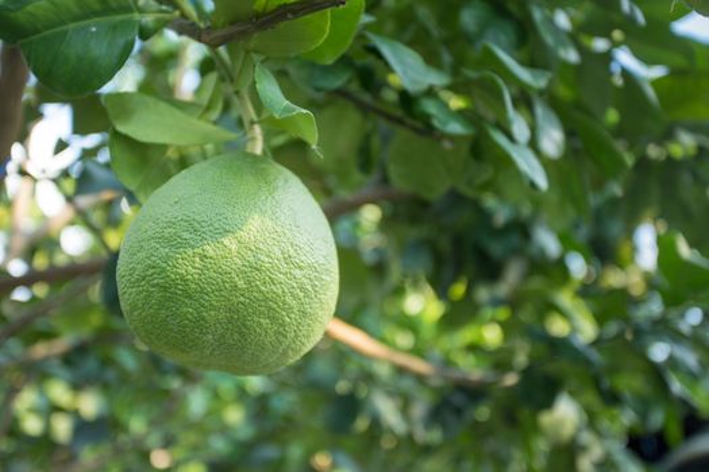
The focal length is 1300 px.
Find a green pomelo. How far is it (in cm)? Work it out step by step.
Location: (228, 269)
Endpoints: (131, 328), (320, 209)
Span in the image = √((320 − 131)² + (328 − 209)²) = 223 px
Physical span ≈ 13.8 cm
Depth = focal length × physical span ÷ span in the image = 1300 × 13.8 ÷ 223 = 80.4 cm
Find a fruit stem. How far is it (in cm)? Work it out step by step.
Location: (242, 105)
Endpoints: (216, 49), (262, 153)
Span in the image = √((262 − 216)² + (153 − 49)²) = 114 px
Physical span ≈ 7.7 cm
Depth = focal length × physical span ÷ span in the image = 1300 × 7.7 ÷ 114 = 87.8 cm
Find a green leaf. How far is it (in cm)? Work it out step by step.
Location: (160, 122)
Endpoints: (106, 107), (235, 138)
Span in the image = √((235 − 106)² + (138 − 107)²) = 133 px
Physical span ≈ 9.2 cm
Depth = focal length × physical span ÷ span in the image = 1300 × 9.2 ÷ 133 = 89.9 cm
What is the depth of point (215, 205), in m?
0.804
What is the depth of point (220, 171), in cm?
82.8
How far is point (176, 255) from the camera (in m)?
0.794
